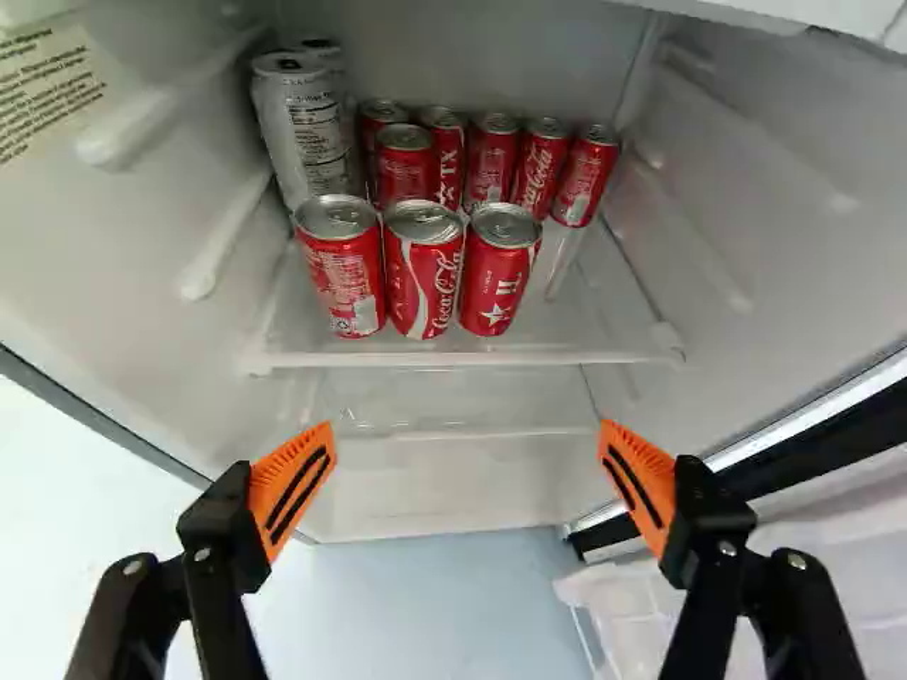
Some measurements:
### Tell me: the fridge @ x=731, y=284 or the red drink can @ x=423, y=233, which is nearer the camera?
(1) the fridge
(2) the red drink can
2

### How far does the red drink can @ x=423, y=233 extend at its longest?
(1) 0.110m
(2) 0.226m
1

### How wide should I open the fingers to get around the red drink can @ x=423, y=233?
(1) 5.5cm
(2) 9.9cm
1

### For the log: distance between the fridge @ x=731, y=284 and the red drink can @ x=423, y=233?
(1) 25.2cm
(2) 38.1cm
1

